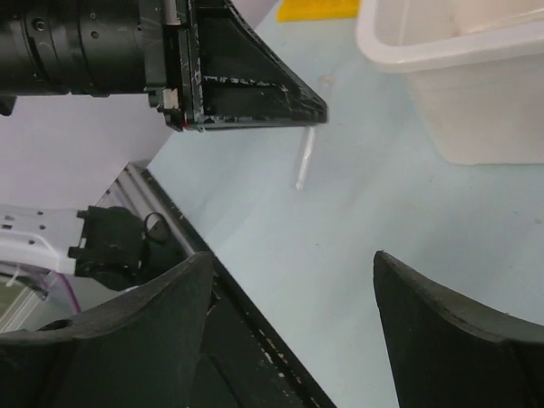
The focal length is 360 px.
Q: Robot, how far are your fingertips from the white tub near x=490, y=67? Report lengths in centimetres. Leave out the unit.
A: 18.2
